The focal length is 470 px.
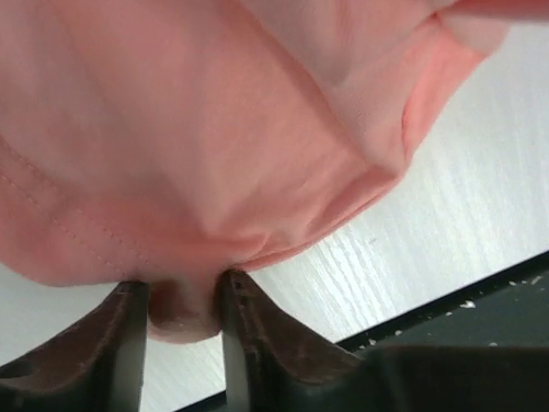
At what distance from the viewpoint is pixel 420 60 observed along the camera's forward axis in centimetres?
12.5

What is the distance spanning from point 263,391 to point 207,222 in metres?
0.072

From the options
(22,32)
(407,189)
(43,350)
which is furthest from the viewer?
(407,189)

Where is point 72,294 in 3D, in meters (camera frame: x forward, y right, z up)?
(0.143, -0.065, -0.028)

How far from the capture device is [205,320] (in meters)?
0.151

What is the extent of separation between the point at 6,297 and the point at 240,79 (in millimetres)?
99

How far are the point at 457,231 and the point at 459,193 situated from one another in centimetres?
1.5

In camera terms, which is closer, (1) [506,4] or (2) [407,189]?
(1) [506,4]

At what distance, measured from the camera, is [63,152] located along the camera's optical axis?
0.384ft

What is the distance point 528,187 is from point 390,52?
0.072 metres

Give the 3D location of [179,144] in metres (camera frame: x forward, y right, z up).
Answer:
(0.121, -0.025, 0.016)

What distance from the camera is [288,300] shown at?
16.6cm

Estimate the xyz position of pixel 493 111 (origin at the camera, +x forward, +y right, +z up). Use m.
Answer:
(0.142, 0.060, 0.026)

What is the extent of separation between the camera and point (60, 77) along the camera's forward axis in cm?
10.7

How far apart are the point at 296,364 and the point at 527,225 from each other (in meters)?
0.124

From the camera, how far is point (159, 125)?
11.7cm

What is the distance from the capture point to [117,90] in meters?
0.111

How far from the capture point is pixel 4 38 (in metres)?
0.099

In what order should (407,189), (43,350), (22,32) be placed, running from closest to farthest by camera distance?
(43,350), (22,32), (407,189)

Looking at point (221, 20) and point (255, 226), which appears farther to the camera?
point (255, 226)

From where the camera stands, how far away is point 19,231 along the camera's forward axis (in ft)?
0.403

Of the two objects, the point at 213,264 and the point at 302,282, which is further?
the point at 302,282

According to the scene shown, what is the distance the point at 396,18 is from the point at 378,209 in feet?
0.188
